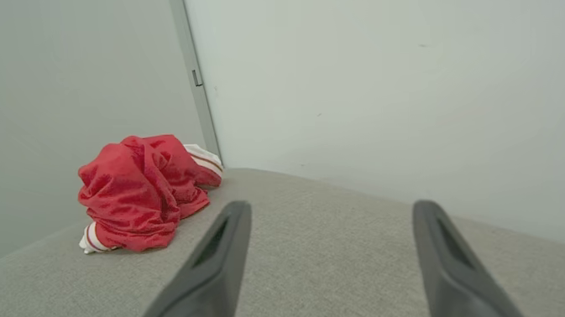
pixel of the garment	(143, 189)
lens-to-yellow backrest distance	not in this picture
